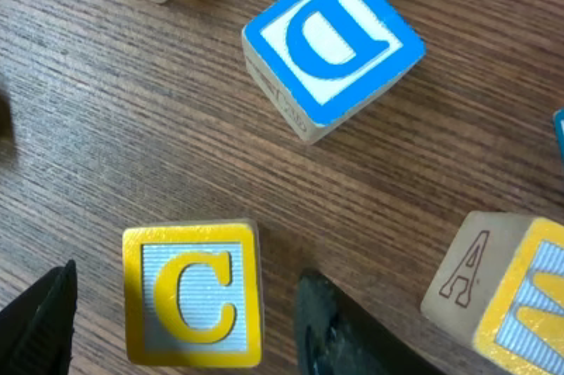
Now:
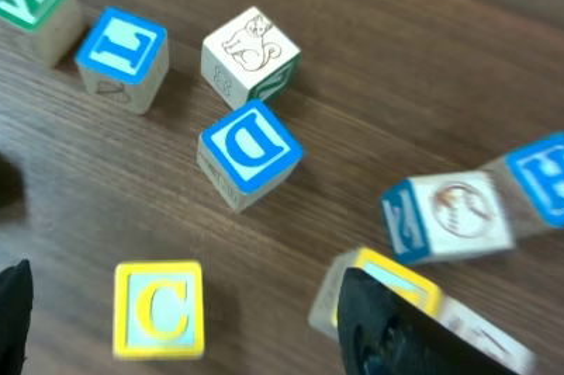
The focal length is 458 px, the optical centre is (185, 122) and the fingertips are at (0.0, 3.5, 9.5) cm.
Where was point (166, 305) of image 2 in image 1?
[202, 291]
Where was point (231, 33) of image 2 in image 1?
out of view
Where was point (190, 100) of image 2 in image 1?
out of view
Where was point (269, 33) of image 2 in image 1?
out of view
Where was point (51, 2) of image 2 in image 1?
out of view
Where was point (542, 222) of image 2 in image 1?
out of view
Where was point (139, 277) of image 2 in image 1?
[158, 248]
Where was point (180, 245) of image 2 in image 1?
[224, 192]
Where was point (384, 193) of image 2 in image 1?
out of view
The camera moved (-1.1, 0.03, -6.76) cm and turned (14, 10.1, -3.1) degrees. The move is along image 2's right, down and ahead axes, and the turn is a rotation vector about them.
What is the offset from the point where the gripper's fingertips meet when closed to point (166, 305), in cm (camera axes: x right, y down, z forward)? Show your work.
Same point in image 1: (202, 291)
Lens distortion: small
With the camera's turn undone = (202, 291) rotated by (-14, -10.1, 3.1) degrees = (103, 436)
Shift in y = 436 - 305 = 131 px
Pixels from centre = 436 - 122 = 314 px
Depth = (focal length × move down - pixels from centre × move ahead) / shift = (458 × 0.03 - 314 × (-6.76)) / 131 = (13.74 - (-2122.64)) / 131 = 2136.38 / 131 = 16.3 cm
Right of the camera = (x - centre x) × depth / focal length = (166 - 185) × 16.3 / 458 = -0.7 cm
Down from the camera = (y - centre y) × depth / focal length = (305 - 122) × 16.3 / 458 = 6.5 cm
From the fingertips = (right, down, depth) - fingertips = (-0.7, 6.5, 16.3) - (0.0, 3.5, 9.5) = (-0.7, 3.0, 6.8) cm
Is that point where the fingertips would close? no
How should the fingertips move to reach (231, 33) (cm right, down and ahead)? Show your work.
Same point in image 1: out of view, so can't triangulate
Depth by eye ≈ 19.4 cm
Right of the camera = (x - centre x) × depth / focal length = (231 - 185) × 19.4 / 458 = 1.9 cm
Down from the camera = (y - centre y) × depth / focal length = (33 - 122) × 19.4 / 458 = -3.8 cm
From the fingertips = (right, down, depth) - fingertips = (1.9, -3.8, 19.4) - (0.0, 3.5, 9.5) = (1.9, -7.3, 9.9) cm
Is that point where the fingertips would close? no
